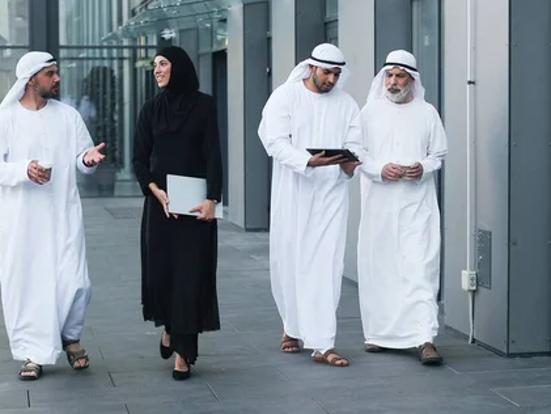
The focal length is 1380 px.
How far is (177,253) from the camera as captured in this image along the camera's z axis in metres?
7.75

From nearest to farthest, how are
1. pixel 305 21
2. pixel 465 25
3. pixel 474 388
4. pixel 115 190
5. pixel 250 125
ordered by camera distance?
pixel 474 388 < pixel 465 25 < pixel 305 21 < pixel 250 125 < pixel 115 190

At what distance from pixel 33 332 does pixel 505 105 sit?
10.1 ft

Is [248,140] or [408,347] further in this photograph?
[248,140]

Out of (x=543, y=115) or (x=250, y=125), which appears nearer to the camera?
(x=543, y=115)

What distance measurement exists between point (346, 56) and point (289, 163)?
4474mm

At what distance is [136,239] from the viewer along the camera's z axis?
17185mm

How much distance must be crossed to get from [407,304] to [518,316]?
678 mm

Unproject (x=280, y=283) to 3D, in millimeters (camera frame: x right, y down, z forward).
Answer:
(33, 478, 8602)

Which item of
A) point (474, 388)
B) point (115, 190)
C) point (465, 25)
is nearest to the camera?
point (474, 388)

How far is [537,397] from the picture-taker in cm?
721

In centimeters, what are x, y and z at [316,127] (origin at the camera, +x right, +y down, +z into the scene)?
(25, -48, 843)

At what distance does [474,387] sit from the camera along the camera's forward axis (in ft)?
24.6

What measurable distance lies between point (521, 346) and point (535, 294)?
0.33 metres

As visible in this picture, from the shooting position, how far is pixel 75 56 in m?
26.3

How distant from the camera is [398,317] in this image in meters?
8.49

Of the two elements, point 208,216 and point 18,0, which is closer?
point 208,216

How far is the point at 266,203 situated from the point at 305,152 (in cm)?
955

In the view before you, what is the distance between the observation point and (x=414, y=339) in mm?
8416

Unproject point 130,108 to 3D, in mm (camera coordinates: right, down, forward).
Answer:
(-2822, -1919, 26771)

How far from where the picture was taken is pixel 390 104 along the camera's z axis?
28.1ft

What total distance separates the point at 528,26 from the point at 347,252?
4.69 metres

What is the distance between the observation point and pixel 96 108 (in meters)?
26.6
